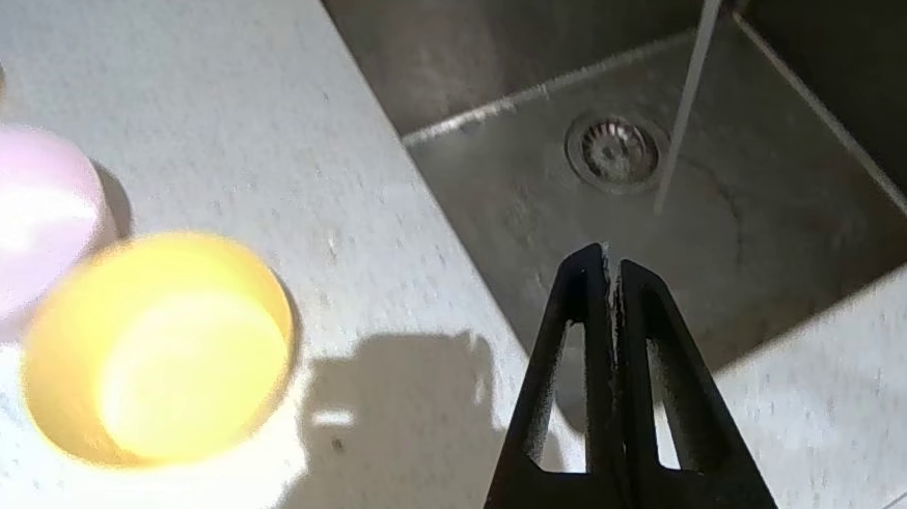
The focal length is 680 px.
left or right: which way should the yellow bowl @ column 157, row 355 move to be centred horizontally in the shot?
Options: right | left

right

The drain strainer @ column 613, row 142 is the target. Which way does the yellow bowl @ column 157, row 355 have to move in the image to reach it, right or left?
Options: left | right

right

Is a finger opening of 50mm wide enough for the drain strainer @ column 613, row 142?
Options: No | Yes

No

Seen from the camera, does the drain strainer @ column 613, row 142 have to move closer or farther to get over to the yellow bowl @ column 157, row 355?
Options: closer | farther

closer

